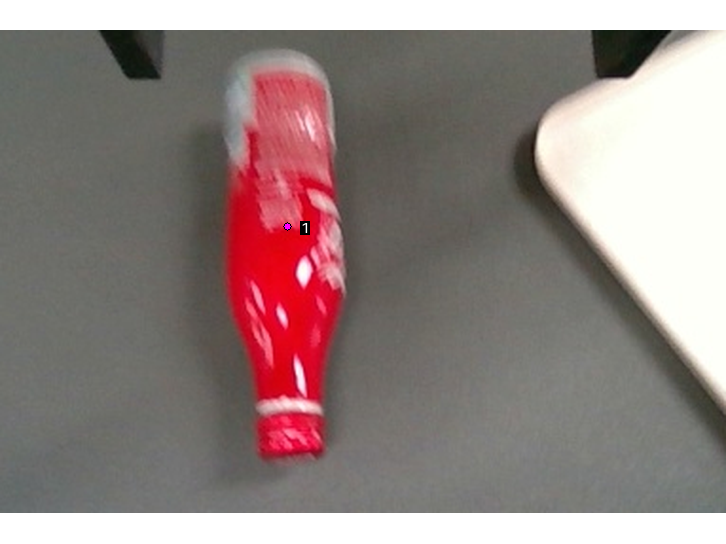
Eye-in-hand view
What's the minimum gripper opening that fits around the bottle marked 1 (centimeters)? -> 5.0
